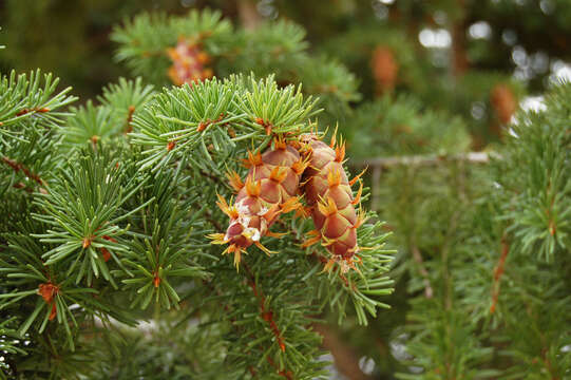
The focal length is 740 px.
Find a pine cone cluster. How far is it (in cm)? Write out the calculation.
Position in the image: (287, 194)
Opposite edges: (219, 200), (360, 196)
Apparent size = √((360 - 219)² + (200 - 196)²) = 141 px
Real size ≈ 6.4 cm
Distance from the camera = focal length · real size / apparent size = 740 · 6.4 / 141 = 33.6 cm
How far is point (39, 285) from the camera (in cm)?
35.1
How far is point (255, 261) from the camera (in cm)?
39.9
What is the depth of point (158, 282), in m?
0.339
